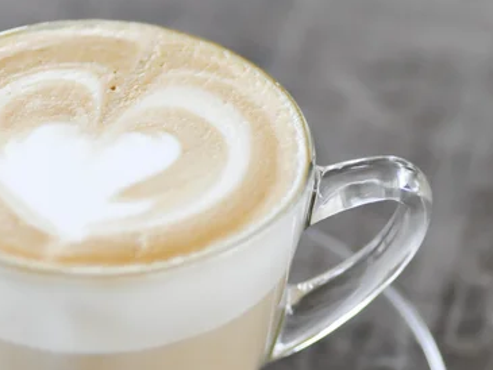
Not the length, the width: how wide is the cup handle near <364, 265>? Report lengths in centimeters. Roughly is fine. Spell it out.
Two centimetres
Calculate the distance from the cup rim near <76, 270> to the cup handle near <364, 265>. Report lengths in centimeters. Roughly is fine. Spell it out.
Nine centimetres
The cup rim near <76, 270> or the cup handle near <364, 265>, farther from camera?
The cup handle
